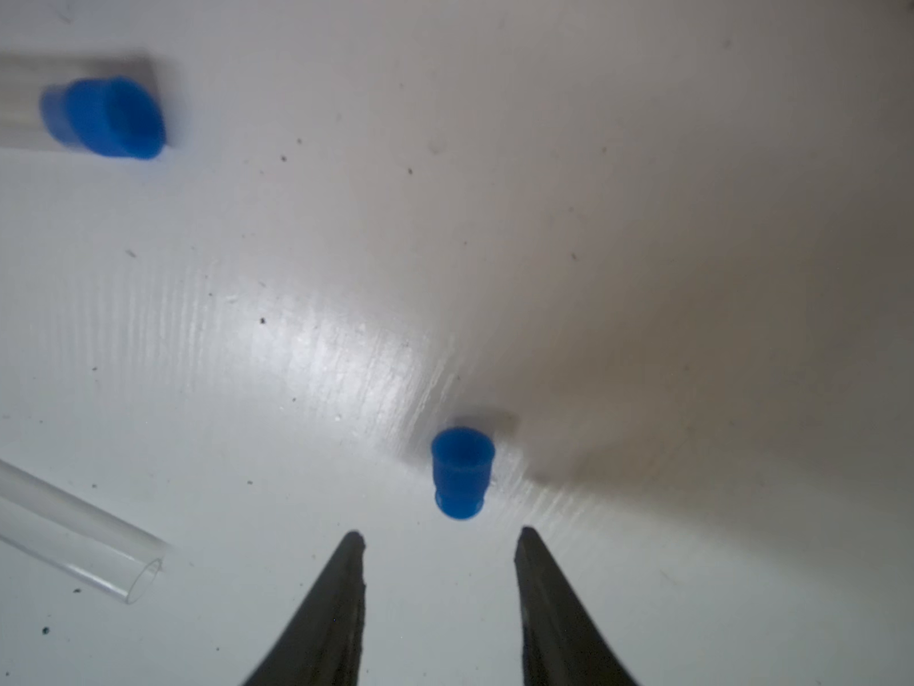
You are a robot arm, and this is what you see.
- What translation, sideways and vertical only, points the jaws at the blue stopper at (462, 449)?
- 0.3 in right, 0.5 in up
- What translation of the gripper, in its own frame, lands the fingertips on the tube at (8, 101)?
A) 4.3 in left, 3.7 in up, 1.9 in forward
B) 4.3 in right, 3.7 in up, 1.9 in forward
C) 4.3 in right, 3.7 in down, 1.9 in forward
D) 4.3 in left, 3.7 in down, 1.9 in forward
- A
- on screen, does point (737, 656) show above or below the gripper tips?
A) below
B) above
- A
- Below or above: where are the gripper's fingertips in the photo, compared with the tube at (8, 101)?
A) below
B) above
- A
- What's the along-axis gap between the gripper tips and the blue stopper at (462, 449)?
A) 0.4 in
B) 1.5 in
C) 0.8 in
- C
